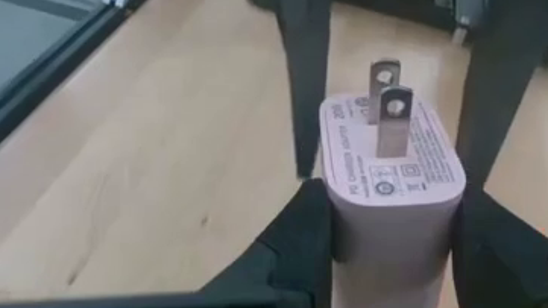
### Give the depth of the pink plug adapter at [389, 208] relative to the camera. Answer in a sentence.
It's roughly 3.5 inches from the lens.

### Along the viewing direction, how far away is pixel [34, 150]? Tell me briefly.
13.5 inches.

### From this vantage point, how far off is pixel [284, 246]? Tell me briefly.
Close to 3.1 inches.

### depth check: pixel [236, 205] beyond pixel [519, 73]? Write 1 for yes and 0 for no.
1

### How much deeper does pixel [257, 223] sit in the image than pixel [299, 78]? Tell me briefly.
by 7.2 inches

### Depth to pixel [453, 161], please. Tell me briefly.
Maybe 3.8 inches.

